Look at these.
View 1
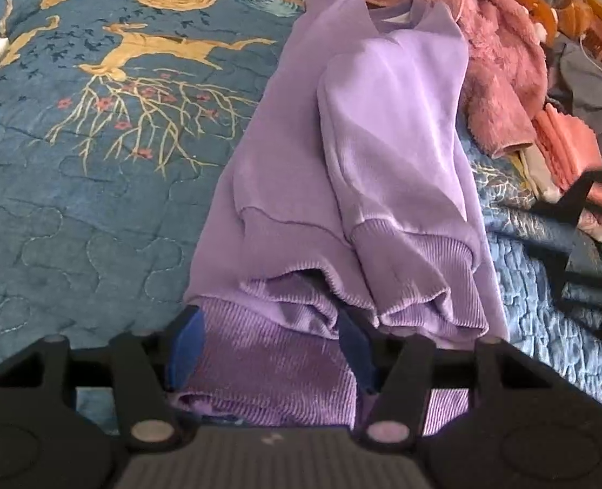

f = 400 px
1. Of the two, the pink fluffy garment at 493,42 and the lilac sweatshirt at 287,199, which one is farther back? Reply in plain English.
The pink fluffy garment lies farther out.
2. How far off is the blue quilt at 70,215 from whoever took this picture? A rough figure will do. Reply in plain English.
Roughly 0.20 m from the viewpoint.
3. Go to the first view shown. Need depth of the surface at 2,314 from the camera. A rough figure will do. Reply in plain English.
Roughly 0.16 m.
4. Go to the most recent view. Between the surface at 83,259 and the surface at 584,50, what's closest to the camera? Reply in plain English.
Closer: the surface at 83,259
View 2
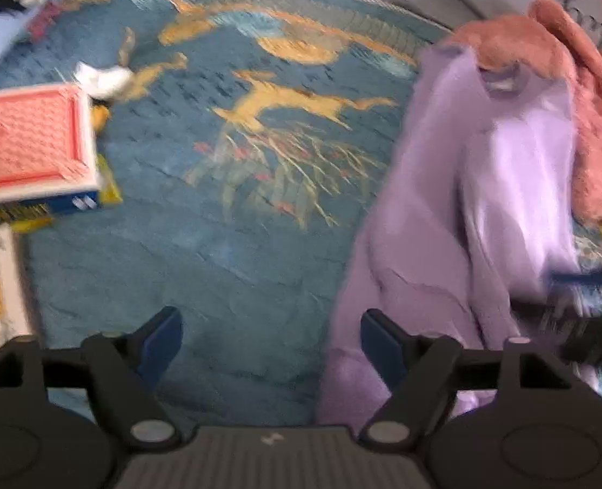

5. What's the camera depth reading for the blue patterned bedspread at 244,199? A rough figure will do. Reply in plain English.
It's roughly 0.28 m from the lens.
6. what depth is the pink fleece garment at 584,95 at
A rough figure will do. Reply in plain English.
Its depth is about 0.44 m.
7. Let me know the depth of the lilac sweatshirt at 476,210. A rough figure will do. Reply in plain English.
Its depth is about 0.26 m.
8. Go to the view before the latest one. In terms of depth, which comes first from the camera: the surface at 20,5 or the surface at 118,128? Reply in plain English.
Pretty sure it's the surface at 118,128.
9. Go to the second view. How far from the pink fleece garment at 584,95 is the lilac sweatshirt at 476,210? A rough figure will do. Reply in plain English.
~0.39 m
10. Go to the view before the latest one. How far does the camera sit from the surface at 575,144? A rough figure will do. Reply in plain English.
0.45 m from the camera.
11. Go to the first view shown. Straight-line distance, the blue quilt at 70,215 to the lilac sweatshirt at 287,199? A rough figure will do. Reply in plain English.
I'd say 0.13 m.
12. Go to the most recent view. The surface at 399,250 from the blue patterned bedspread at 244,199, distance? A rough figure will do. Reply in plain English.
The distance is about 0.11 m.
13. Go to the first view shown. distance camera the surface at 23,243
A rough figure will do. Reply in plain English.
Estimated at 0.18 m.
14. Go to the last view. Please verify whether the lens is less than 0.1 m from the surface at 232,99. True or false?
False.
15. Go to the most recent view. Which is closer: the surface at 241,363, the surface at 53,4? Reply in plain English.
The surface at 241,363 is in front.
